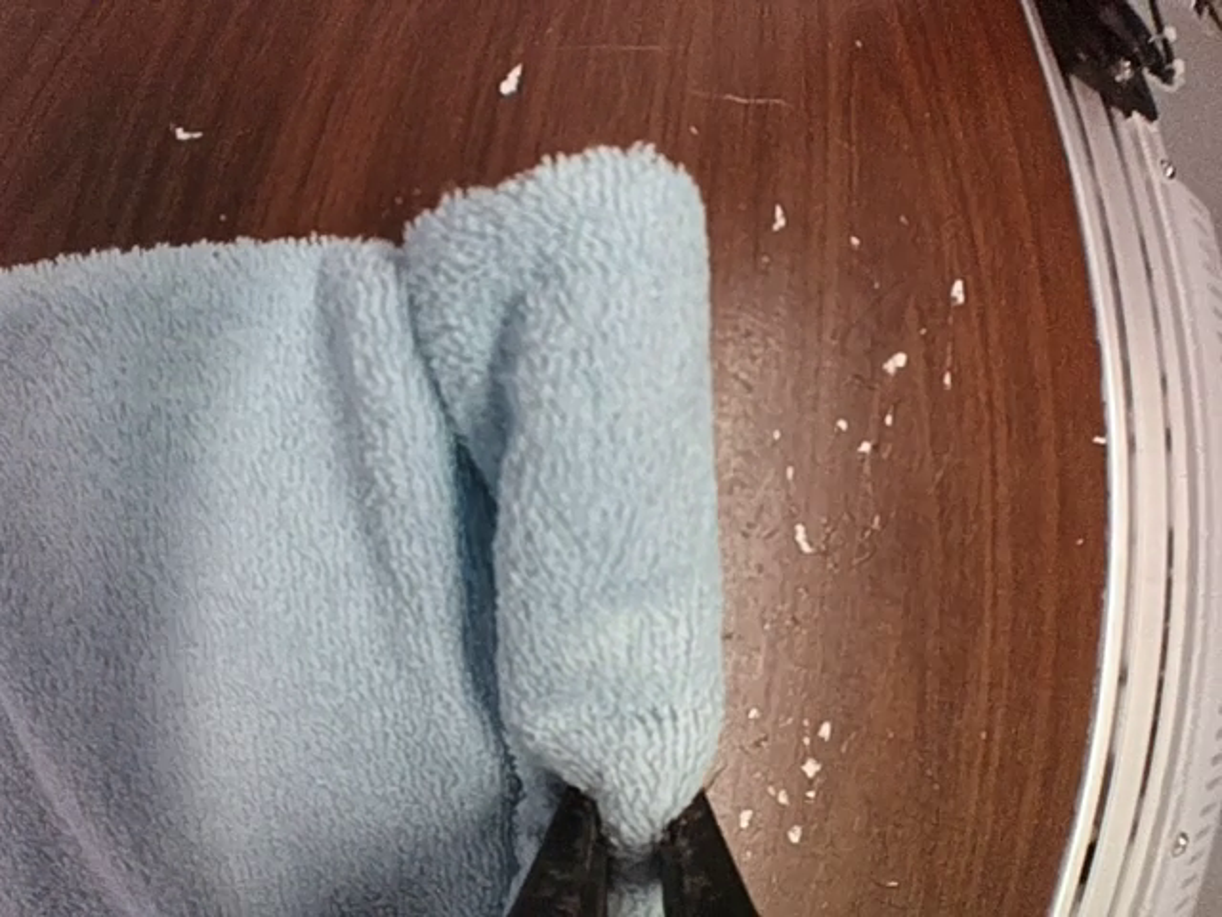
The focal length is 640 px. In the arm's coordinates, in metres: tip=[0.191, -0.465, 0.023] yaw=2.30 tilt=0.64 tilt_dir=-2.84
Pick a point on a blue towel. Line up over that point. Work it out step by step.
Blue towel: pixel (358, 511)
Spot straight below the gripper: (633, 810)
Gap right in the image ≈ -0.042 m
Gap up in the image ≈ 0.047 m
Image right, in the arm's axes = (cos(yaw), sin(yaw)) = (cos(2.30), sin(2.30)) = (-0.666, 0.746)
Image up, in the arm's axes = (-sin(yaw), cos(yaw)) = (-0.746, -0.666)
Move = gap right × image right + gap up × image up = -0.042 × (-0.666, 0.746) + 0.047 × (-0.746, -0.666) = (-0.007, -0.063) m
Target = tip + move = (0.191, -0.465) + (-0.007, -0.063) = (0.184, -0.528) m
Length of the move = √((-0.007)² + (-0.063)²) = 0.063 m
Lined up to begin with (within 0.02 m)? 0.063 ≥ 0.02, so no
